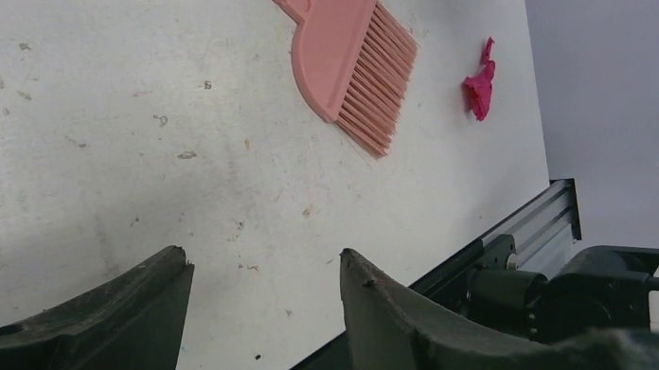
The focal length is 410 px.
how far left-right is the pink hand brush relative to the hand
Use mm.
62 mm right
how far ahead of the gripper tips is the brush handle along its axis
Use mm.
206 mm
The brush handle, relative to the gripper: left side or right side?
right
